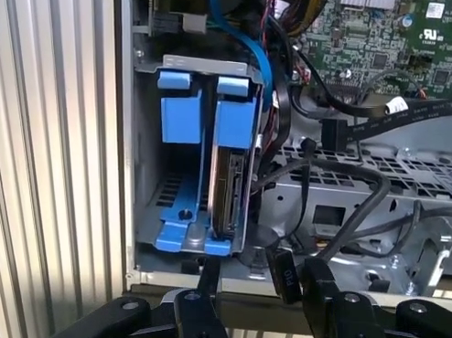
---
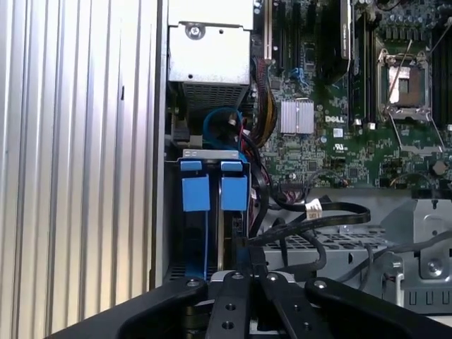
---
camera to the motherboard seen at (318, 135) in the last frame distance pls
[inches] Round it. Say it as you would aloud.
Fourteen inches.

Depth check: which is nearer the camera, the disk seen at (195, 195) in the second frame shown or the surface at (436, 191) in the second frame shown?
The disk seen at (195, 195) in the second frame shown.

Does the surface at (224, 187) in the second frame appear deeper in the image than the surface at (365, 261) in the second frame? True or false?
False.

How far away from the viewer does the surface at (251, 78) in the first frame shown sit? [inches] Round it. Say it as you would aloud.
Eight inches.

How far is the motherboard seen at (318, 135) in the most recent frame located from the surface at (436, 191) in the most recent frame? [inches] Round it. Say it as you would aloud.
Seven inches.

